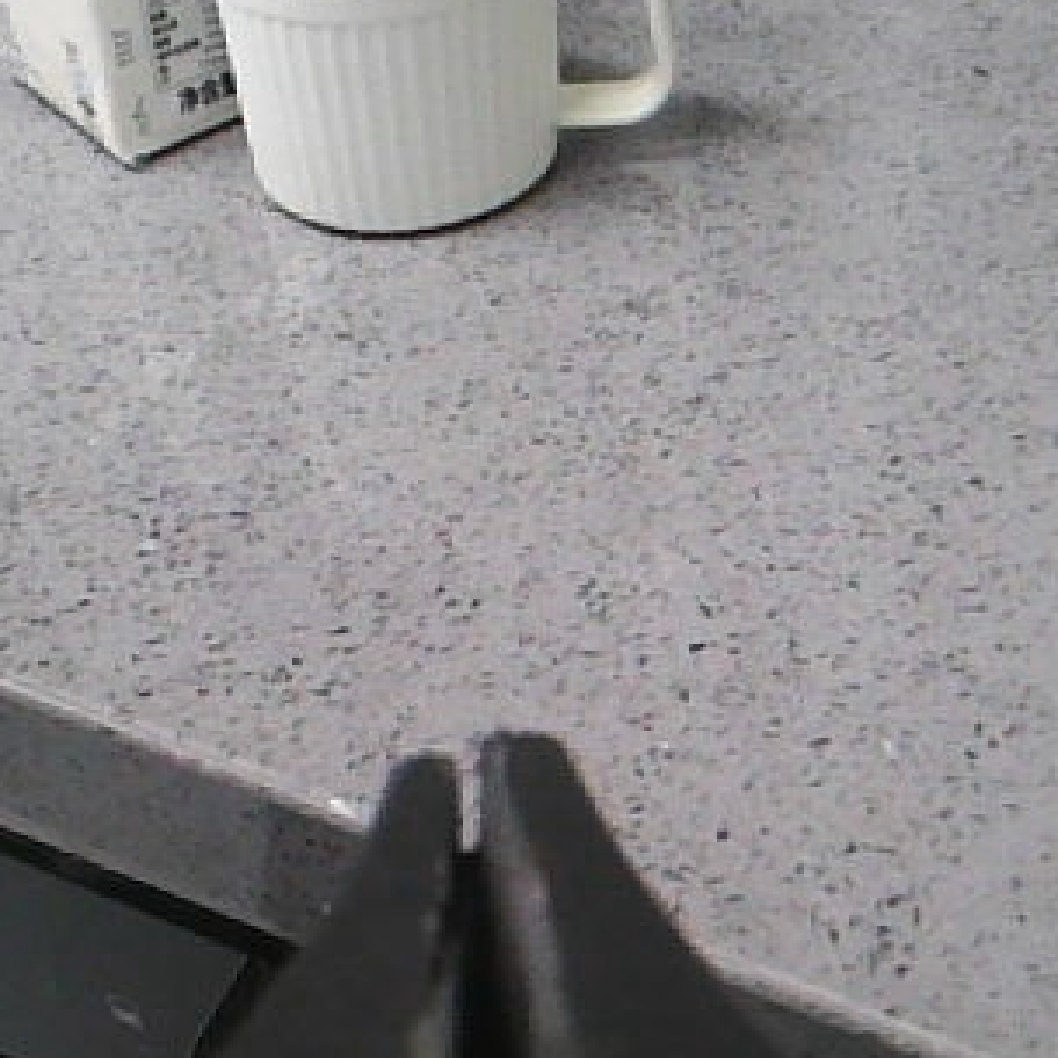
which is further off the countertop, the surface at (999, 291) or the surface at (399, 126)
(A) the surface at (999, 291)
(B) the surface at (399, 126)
B
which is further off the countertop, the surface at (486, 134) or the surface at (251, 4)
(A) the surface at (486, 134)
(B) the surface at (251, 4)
B
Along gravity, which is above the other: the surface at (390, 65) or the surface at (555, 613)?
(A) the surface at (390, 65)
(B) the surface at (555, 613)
A
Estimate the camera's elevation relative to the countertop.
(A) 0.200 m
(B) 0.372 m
A
